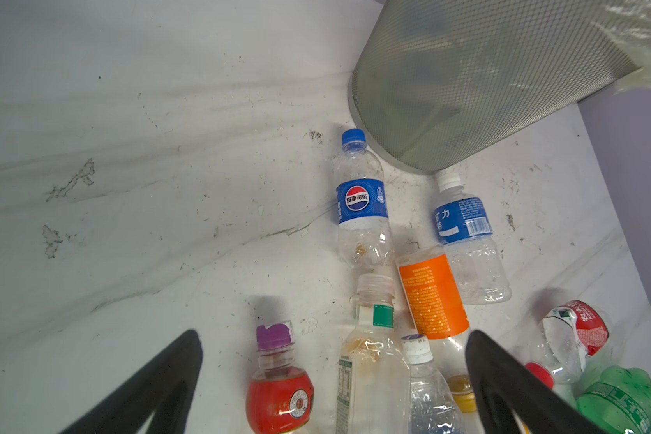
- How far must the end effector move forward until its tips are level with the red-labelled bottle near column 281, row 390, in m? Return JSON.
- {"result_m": 0.061}
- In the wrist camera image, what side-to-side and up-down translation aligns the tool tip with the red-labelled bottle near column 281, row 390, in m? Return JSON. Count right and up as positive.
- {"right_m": -0.041, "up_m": -0.134}
